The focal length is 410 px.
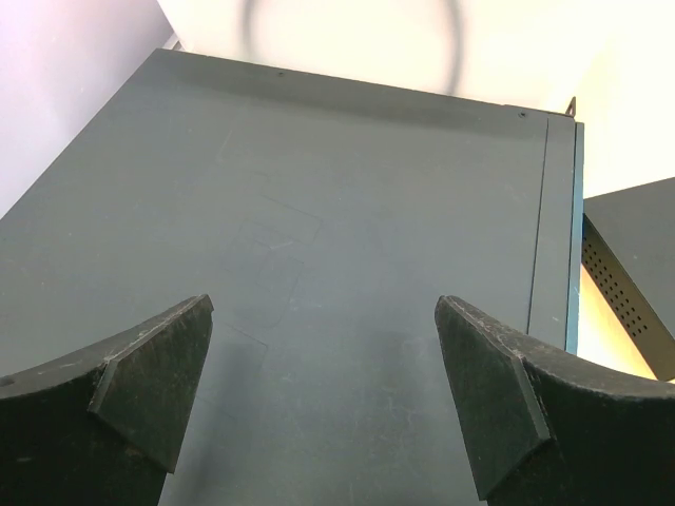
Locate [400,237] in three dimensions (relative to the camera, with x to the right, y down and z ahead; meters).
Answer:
(0.028, -0.010, 0.196)

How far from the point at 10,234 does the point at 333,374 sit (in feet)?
0.589

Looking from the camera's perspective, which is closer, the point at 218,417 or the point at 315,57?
the point at 218,417

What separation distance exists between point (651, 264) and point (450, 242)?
0.102 metres

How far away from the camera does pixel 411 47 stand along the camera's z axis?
233 millimetres

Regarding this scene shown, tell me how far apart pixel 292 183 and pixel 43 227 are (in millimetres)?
128

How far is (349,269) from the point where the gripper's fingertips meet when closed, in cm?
4.2

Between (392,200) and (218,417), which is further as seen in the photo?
(392,200)

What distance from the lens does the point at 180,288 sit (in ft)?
0.613

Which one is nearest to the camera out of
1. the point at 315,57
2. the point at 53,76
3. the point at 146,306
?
the point at 146,306

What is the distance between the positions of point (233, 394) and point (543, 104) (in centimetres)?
23.6

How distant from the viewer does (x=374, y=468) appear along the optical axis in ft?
0.477

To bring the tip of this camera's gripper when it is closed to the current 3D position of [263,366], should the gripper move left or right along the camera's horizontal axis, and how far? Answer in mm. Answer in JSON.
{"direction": "left", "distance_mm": 25}

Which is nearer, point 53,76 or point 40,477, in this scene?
point 40,477

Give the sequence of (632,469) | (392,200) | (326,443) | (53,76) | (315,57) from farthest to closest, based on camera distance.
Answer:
(53,76), (315,57), (392,200), (326,443), (632,469)

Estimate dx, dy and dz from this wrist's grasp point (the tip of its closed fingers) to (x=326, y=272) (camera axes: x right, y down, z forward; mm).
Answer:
(-1, -10, 39)

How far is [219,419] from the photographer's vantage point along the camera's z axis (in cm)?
15.6

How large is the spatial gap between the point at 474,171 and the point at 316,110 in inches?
3.92

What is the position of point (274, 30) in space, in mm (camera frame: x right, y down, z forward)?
(-40, -140, 250)

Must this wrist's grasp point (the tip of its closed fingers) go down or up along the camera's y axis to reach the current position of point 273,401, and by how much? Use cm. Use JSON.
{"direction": "down", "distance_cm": 3.9}

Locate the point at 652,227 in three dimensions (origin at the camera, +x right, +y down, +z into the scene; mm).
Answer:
(161, -16, 211)

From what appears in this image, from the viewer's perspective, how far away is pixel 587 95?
30.0 cm

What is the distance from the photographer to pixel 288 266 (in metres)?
0.191

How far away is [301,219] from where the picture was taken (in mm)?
204

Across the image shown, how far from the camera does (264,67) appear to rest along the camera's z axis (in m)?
0.269

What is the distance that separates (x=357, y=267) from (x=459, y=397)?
0.259 feet

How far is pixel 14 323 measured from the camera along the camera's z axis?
181mm
